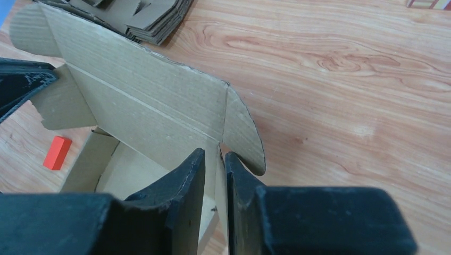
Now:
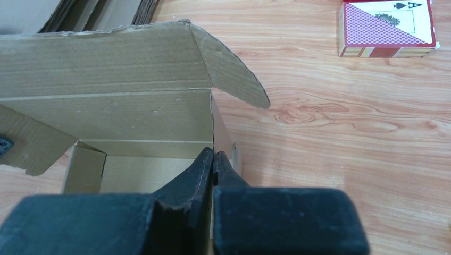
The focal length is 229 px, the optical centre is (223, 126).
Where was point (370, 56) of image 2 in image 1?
[446, 8]
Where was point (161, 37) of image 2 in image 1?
moved
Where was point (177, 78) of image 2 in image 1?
moved
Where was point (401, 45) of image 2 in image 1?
out of view
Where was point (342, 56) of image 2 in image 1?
[410, 6]
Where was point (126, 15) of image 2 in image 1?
out of view
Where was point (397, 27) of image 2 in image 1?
out of view
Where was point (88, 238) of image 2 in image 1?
on the gripper
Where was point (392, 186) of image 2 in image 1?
[426, 145]
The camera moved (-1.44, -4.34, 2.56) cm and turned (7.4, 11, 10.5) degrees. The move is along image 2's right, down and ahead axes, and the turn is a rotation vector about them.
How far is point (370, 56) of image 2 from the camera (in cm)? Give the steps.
In image 1: (446, 8)
Lens distortion: small
Corrected for the turn = (446, 8) rotated by (-7.4, -11, -10.5) degrees = (347, 29)
Shift in y = 29 − 56 = -27 px
Pixels from centre = 29 − 126 = -97 px
Depth = (focal length × move down − pixels from centre × move ahead) ÷ shift = (229 × (-4.34) − (-97) × 2.56) ÷ (-27) = (-993.86 − (-248.32)) ÷ (-27) = -745.54 ÷ (-27) = 27.6 cm
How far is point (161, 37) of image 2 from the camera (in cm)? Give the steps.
In image 1: it moved, so can't triangulate
Depth by eye ≈ 10.2 cm
